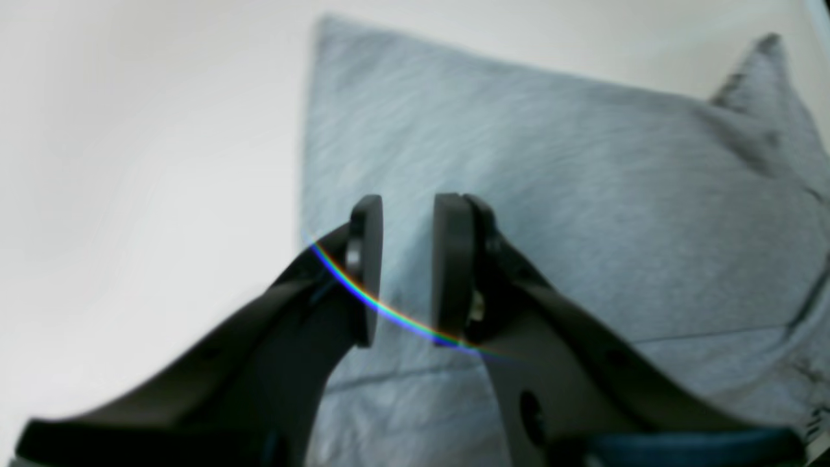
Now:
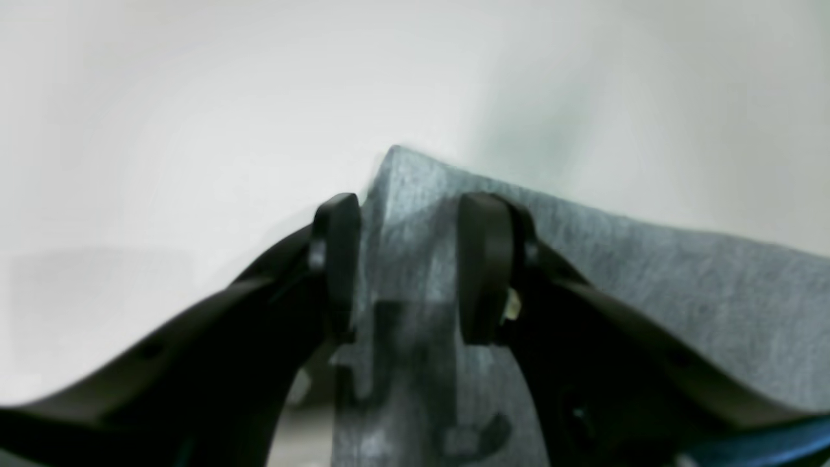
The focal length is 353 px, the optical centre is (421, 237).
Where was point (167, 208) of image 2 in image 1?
[217, 41]
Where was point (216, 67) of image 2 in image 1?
out of view
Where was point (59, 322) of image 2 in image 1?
[165, 96]
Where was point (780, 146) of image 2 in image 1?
[574, 24]
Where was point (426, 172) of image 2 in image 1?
[354, 23]
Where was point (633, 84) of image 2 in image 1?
out of view
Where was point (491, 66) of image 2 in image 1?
out of view
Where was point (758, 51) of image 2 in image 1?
out of view
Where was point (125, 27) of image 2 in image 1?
out of view
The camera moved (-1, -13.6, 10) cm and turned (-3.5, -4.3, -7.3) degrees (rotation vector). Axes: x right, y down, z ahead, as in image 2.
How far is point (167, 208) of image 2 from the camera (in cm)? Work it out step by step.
Match in image 1: (217, 41)
Lens distortion: small
Without the rotation = (217, 41) rotated by (3.5, 4.3, 7.3) degrees = (271, -3)
Shift in y = -3 − 208 = -211 px
Pixels from centre = -3 − 237 = -240 px
Depth = (focal length × move down − pixels from centre × move ahead) / shift = (353 × (-13.6) − (-240) × 10) / (-211) = (-4800.8 − (-2400)) / (-211) = -2400.8 / (-211) = 11.4 cm
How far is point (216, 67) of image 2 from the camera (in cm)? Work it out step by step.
Match in image 1: out of view, so can't triangulate
Depth by eye ≈ 11.4 cm
